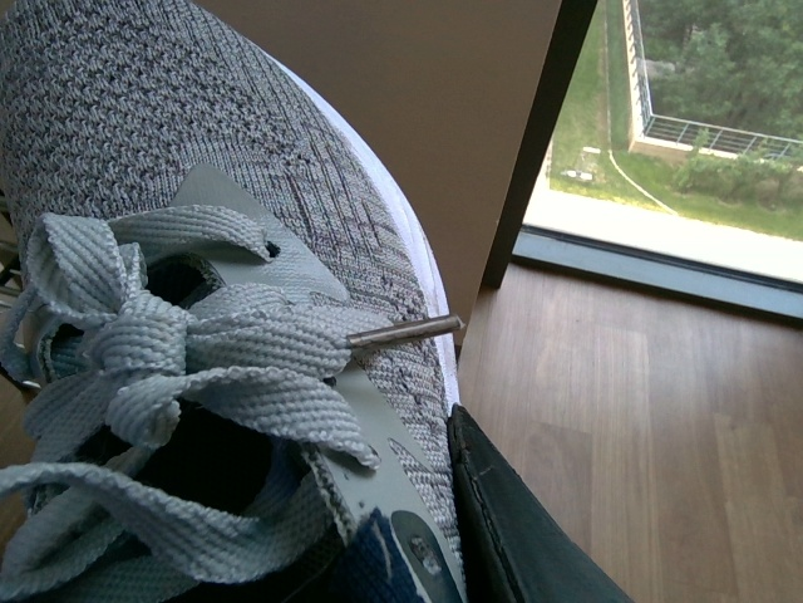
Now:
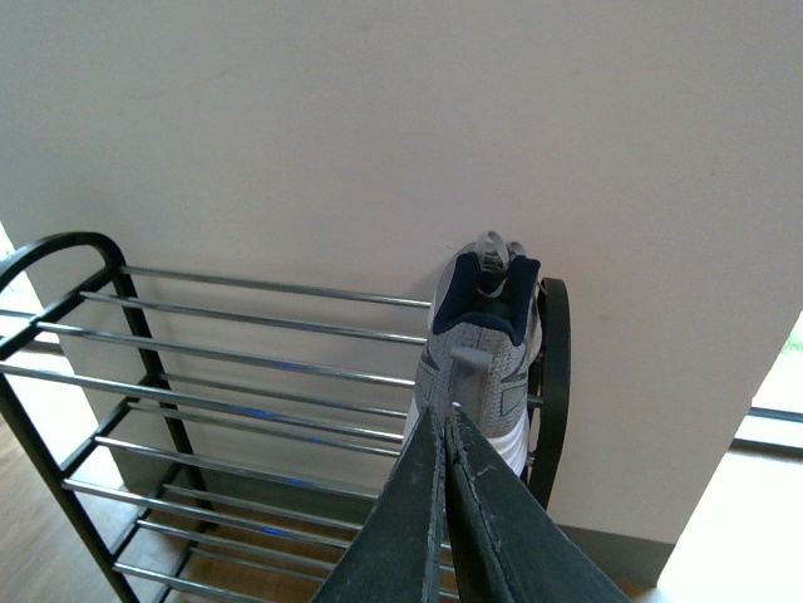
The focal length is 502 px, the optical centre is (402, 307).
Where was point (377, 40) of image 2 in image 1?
out of view
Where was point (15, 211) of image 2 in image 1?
out of view
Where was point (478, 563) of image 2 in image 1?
on the gripper
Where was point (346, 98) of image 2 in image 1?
out of view
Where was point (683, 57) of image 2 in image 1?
out of view
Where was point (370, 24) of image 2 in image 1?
out of view
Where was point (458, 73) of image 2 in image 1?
out of view
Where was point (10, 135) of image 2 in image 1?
out of view
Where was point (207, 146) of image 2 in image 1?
out of view
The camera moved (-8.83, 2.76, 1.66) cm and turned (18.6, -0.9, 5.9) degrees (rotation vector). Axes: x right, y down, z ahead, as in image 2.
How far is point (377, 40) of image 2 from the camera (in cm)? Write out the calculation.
Match in image 1: out of view, so can't triangulate
Depth by eye ≈ 44.0 cm
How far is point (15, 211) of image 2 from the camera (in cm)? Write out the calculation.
Match in image 1: out of view, so can't triangulate
Depth by eye ≈ 60.8 cm
